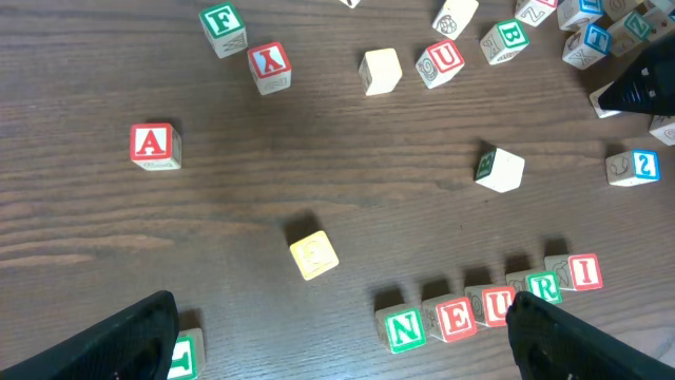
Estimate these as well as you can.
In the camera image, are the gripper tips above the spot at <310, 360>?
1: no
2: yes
2
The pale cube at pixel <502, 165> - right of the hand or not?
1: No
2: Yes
2
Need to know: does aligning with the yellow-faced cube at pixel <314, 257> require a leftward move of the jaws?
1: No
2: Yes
2
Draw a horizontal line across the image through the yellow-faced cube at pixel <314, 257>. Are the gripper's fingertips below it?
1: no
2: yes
2
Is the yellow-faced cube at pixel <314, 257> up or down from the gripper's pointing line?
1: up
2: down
2
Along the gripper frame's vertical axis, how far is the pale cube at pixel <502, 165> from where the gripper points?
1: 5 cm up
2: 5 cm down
2
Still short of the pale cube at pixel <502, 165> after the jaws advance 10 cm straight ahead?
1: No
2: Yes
2
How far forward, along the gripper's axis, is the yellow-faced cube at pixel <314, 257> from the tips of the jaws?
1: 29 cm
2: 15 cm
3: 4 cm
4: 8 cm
2
